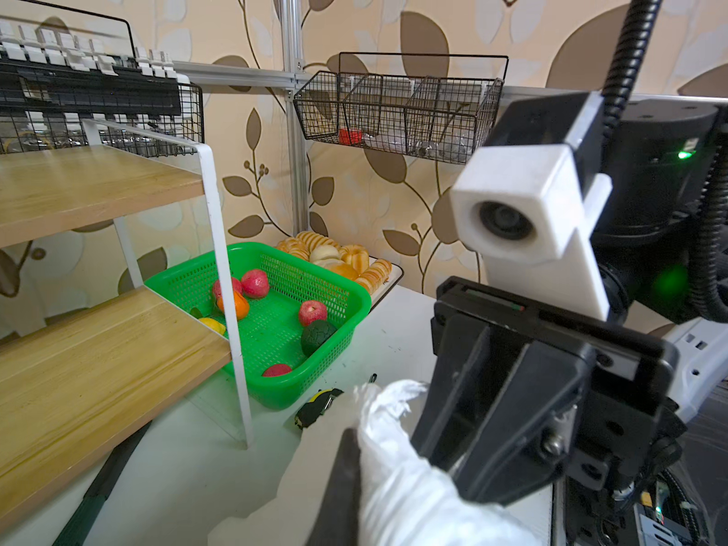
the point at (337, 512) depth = 0.062 m
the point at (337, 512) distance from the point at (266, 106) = 0.827 m
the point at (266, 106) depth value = 0.736 m
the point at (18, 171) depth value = 0.240 m
